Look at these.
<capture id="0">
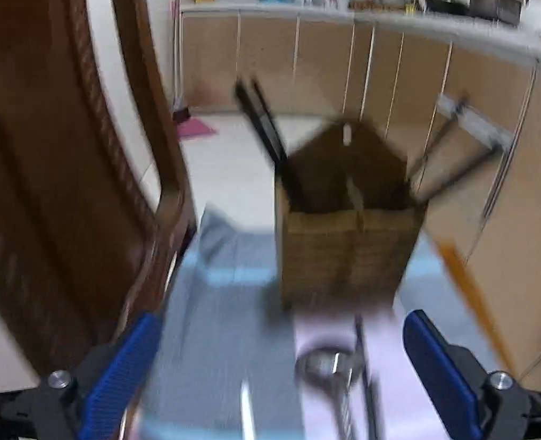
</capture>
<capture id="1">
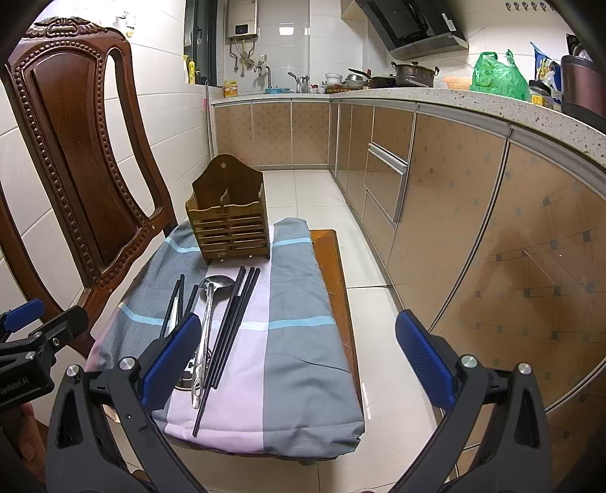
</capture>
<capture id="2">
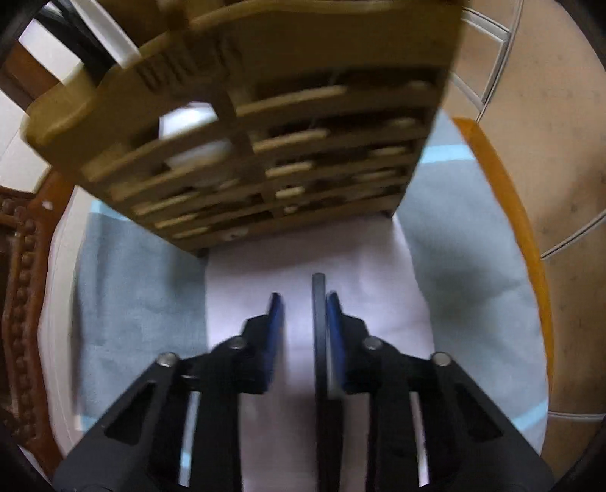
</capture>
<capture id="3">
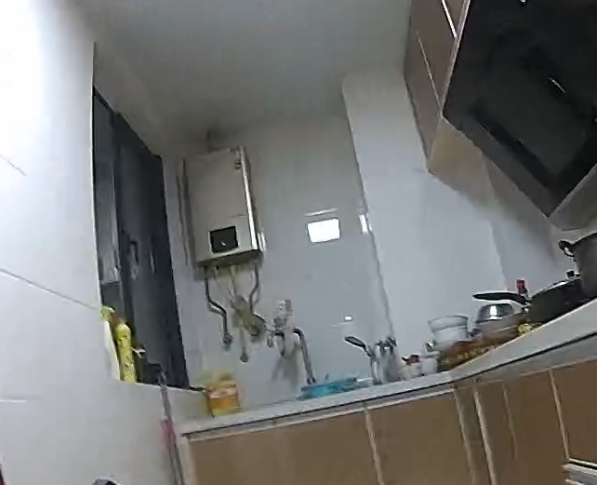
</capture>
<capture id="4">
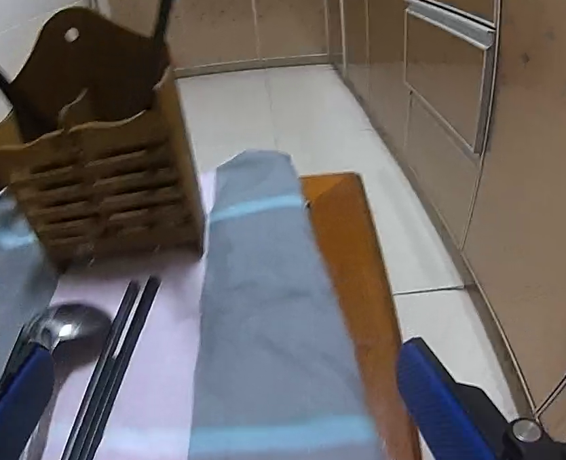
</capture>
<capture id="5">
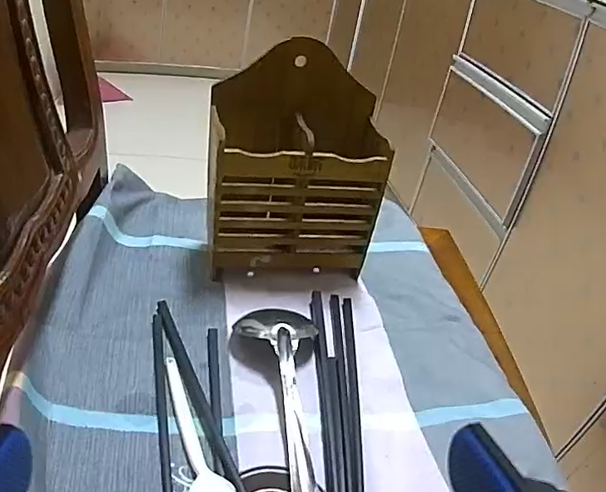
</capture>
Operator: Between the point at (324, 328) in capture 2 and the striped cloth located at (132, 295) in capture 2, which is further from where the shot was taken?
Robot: striped cloth located at (132, 295) in capture 2
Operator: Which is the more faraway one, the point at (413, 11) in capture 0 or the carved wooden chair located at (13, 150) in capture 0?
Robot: point at (413, 11) in capture 0
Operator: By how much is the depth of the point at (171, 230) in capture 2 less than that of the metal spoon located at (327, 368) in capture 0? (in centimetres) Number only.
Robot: 16.2
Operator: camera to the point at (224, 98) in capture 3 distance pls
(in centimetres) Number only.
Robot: 292.2
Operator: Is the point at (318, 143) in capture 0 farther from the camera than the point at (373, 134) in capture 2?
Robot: Yes
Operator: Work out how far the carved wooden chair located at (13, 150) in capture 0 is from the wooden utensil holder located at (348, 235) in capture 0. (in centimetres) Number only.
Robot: 26.9
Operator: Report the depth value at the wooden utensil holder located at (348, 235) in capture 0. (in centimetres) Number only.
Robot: 29.3
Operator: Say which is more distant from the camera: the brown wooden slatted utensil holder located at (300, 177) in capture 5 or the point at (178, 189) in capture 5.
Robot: point at (178, 189) in capture 5
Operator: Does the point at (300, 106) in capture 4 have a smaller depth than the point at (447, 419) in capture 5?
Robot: No
